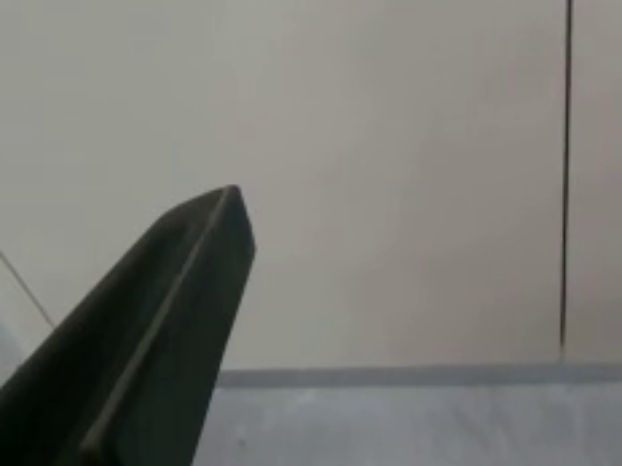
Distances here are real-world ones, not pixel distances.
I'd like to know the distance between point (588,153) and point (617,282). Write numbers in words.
twelve centimetres
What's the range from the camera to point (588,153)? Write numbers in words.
forty-eight centimetres
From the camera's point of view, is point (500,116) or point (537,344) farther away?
point (537,344)
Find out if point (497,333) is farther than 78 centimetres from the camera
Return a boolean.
false
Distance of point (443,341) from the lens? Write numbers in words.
sixty-three centimetres
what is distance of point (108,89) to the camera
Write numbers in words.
fifty centimetres
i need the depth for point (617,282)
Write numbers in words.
fifty-six centimetres
